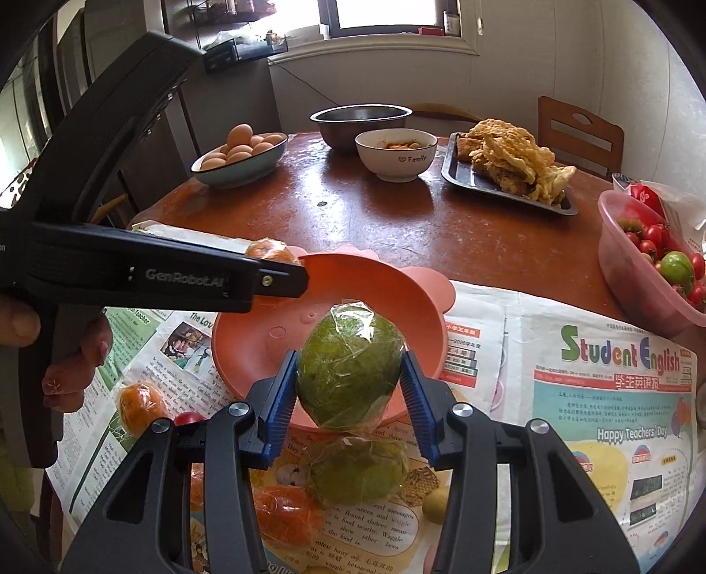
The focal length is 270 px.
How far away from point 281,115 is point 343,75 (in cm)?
35.7

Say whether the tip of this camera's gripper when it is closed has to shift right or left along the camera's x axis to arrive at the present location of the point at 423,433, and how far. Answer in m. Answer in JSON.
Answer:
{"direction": "right", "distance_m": 0.022}

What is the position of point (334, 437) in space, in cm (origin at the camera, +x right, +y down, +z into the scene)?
(-0.8, 7.4, 12.3)

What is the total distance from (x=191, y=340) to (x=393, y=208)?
0.849 ft

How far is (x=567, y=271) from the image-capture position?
0.216 metres

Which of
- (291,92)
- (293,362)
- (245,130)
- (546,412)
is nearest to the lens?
(293,362)

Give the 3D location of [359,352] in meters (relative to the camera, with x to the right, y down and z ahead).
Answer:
(0.003, 0.022, 0.097)

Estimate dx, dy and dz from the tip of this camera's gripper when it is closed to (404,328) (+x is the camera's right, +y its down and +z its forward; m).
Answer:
(0.036, -0.011, 0.054)

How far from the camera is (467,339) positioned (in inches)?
7.04

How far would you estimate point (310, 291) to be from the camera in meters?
0.215

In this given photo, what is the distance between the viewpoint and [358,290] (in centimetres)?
20.9

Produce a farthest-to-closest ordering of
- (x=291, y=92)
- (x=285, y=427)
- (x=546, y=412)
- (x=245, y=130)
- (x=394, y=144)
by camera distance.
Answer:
(x=291, y=92) → (x=245, y=130) → (x=394, y=144) → (x=546, y=412) → (x=285, y=427)

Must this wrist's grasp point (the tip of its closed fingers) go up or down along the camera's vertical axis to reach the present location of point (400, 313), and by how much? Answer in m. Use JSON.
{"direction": "up", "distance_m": 0.021}

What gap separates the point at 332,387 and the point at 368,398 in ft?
0.046

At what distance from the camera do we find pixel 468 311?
196 millimetres

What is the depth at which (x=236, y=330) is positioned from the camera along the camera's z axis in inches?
7.28

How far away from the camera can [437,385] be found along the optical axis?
0.087 meters

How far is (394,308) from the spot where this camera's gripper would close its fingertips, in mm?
75

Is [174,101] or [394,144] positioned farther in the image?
[174,101]

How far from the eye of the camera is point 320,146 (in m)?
0.501

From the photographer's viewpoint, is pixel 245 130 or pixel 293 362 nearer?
pixel 293 362

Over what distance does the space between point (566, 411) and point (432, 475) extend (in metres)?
0.105

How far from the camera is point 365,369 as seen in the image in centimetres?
9.4

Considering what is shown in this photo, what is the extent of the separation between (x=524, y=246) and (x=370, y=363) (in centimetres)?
24.7

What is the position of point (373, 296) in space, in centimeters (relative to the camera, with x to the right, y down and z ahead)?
(1.8, 0.4, 20.4)

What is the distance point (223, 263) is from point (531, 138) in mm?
434

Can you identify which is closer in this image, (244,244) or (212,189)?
(244,244)
